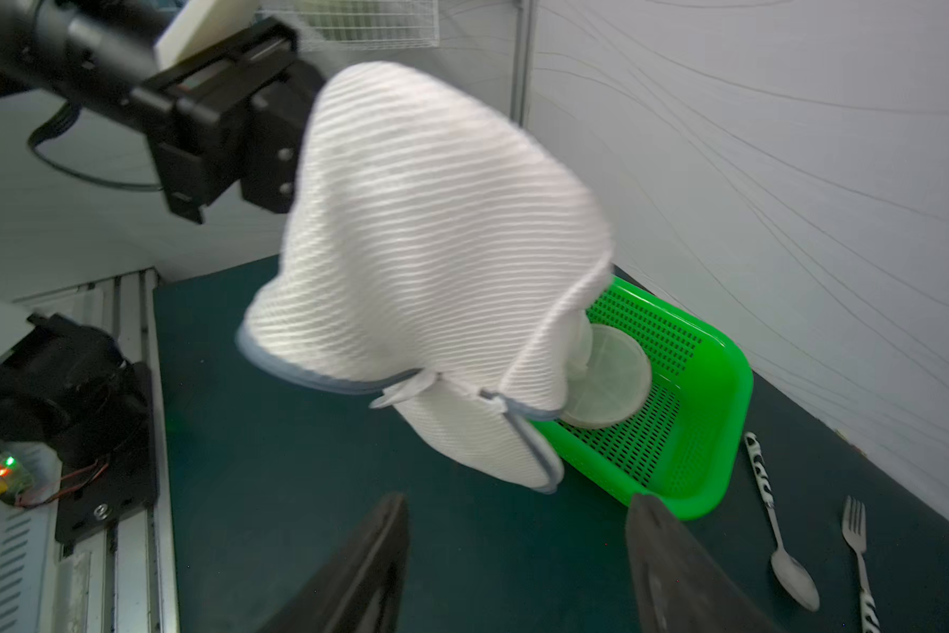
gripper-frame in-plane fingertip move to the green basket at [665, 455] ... Right by 19.4 cm, down by 27.3 cm.
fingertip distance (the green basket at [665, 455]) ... 43.5 cm.
